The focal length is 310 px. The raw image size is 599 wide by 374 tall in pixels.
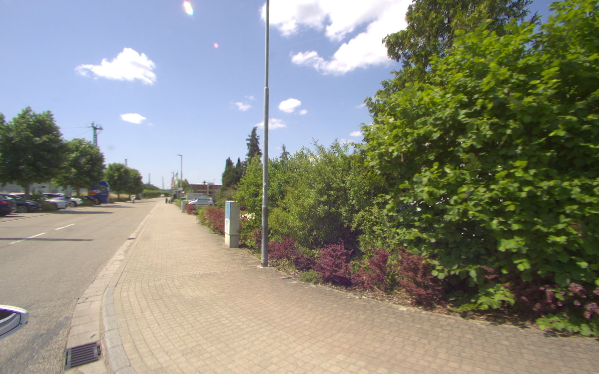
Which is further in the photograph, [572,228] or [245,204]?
[245,204]

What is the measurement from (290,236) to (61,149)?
97.3 ft

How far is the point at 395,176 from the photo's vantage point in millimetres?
5639

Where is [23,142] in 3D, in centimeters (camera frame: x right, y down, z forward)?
(-2253, -390, 2499)

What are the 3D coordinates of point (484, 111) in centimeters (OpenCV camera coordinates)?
(240, -101, 397)

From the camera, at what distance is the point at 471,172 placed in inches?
156

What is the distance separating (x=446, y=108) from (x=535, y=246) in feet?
6.19

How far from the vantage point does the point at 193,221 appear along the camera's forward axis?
62.4ft

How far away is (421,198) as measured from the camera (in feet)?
12.3

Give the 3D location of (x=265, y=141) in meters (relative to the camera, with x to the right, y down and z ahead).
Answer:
(-0.74, -1.06, 6.59)

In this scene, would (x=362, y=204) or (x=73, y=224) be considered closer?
(x=362, y=204)

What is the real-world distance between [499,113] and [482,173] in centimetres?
71

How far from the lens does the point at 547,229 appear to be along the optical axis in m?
3.26

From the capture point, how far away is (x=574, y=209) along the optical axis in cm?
311

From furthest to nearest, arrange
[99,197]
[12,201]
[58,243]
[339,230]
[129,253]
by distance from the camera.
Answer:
1. [99,197]
2. [12,201]
3. [58,243]
4. [129,253]
5. [339,230]

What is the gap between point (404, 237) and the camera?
15.8 ft

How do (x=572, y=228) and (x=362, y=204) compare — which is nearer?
(x=572, y=228)

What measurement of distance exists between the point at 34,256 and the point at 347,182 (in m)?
7.98

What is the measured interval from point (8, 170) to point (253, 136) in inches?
791

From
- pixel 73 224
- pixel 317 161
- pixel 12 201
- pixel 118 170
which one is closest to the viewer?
pixel 317 161

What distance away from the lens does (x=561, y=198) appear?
3224 mm

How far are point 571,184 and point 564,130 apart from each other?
1.82 ft

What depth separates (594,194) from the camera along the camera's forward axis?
124 inches
